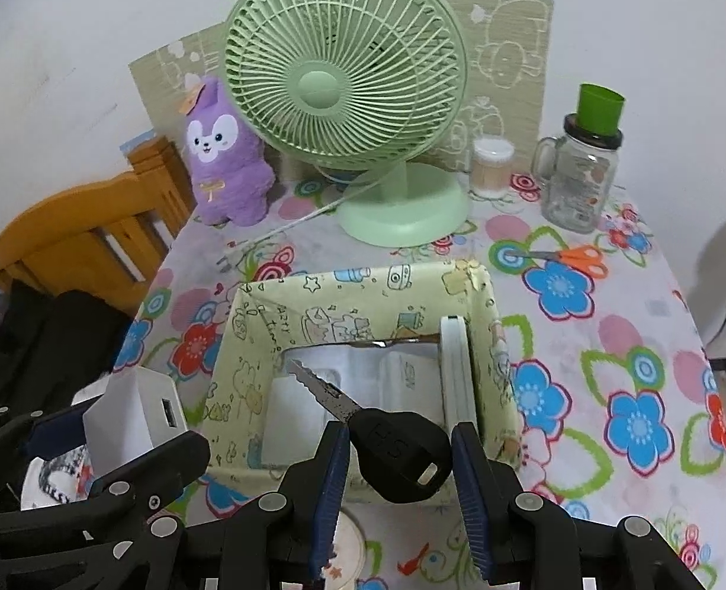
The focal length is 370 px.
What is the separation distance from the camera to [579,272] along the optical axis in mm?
363

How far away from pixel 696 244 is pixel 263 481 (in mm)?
836

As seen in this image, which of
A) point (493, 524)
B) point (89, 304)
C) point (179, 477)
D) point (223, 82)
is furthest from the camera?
point (89, 304)

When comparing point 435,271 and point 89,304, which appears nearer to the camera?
point 435,271

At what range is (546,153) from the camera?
1.252 feet

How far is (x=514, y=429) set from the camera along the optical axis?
6.90 inches

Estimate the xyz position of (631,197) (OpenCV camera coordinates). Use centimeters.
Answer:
(41.1, -16.9, 44.4)

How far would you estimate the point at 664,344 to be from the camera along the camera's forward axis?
0.932 feet

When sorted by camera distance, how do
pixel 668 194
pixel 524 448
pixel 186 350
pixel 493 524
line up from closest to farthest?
pixel 493 524 < pixel 524 448 < pixel 186 350 < pixel 668 194

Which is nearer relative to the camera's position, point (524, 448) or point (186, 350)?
point (524, 448)

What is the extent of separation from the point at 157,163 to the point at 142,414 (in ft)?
1.699

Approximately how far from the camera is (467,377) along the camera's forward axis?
0.252 m

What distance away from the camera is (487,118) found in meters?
0.451

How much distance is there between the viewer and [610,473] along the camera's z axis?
221 millimetres

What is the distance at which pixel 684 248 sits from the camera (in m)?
0.526

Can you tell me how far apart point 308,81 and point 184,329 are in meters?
0.305

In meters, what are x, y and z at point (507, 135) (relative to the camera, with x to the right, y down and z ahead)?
(0.200, -0.237, 0.464)

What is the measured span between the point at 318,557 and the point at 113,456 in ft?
0.331

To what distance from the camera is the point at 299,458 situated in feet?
0.801

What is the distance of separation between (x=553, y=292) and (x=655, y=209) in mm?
383

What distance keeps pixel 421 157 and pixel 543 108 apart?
19.8 cm

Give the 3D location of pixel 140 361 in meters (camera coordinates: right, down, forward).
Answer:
(-0.275, 0.071, 0.382)

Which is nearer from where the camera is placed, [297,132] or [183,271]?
[297,132]
